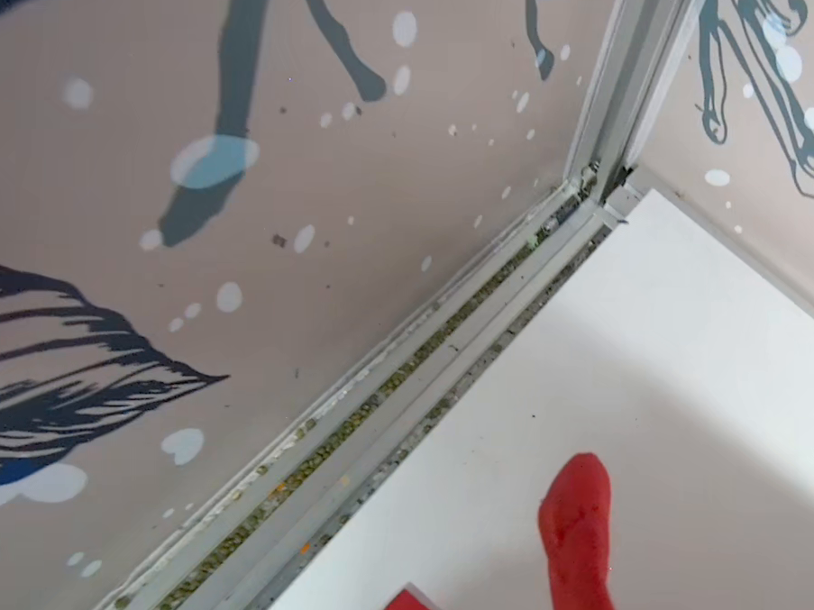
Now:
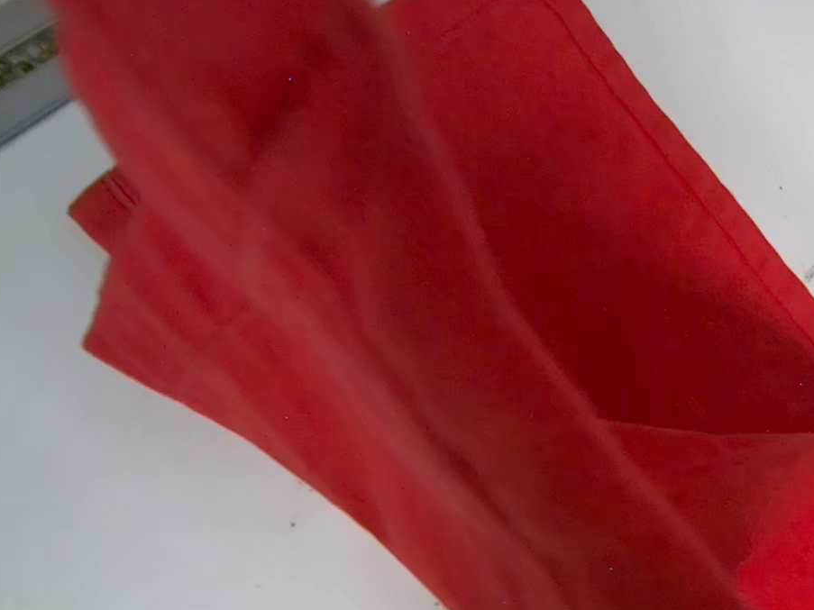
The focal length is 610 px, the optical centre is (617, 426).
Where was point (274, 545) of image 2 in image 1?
out of view
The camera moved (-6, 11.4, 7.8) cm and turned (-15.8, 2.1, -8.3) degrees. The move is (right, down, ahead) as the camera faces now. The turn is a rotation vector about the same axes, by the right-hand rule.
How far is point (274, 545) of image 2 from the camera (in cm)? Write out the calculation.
Same point in image 1: out of view, so can't triangulate
Depth by eye: about 17.6 cm
